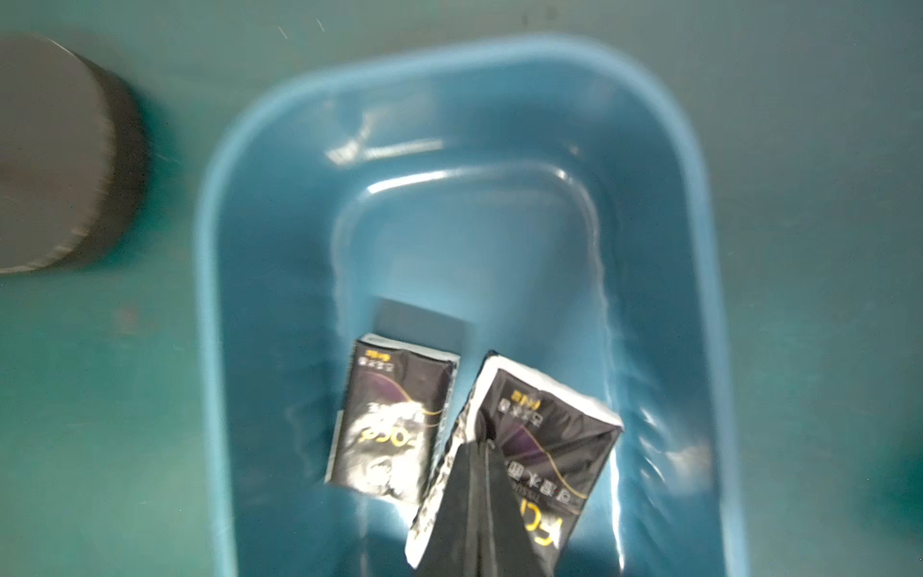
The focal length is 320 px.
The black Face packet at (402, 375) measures 4 cm across.
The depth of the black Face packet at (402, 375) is 15 cm.
